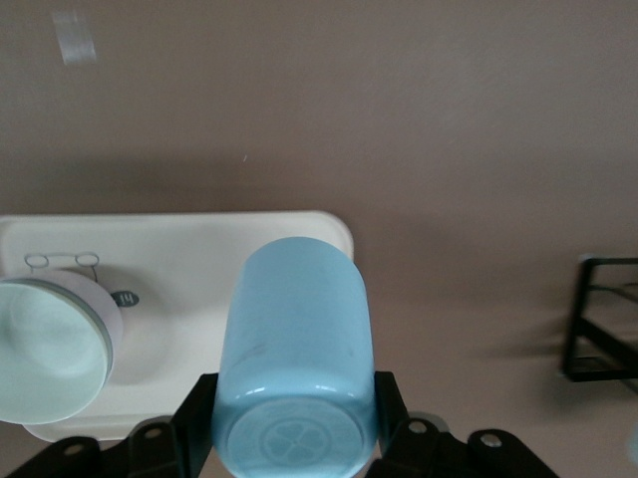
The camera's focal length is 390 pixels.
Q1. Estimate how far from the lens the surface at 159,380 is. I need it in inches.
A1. 14.3 in

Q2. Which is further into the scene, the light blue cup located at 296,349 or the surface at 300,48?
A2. the surface at 300,48

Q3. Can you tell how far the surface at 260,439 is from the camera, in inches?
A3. 4.8 in

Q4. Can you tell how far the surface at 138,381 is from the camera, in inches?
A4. 14.2 in

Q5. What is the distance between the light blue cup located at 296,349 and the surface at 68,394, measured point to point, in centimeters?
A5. 29.3 cm

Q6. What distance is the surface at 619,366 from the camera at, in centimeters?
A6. 39.4 cm

